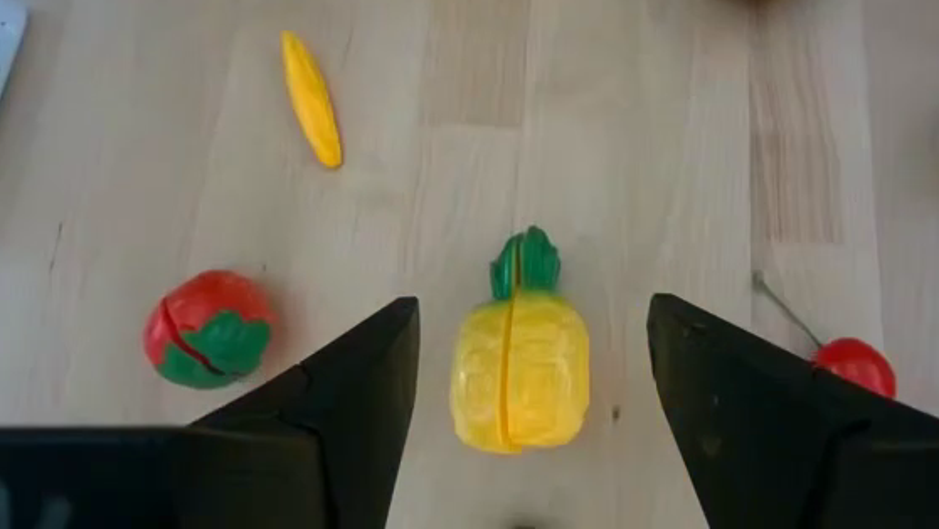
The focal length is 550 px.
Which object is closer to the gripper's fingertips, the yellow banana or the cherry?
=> The cherry.
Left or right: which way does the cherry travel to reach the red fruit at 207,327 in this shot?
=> Left.
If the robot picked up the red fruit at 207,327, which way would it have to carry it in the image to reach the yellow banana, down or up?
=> Up.
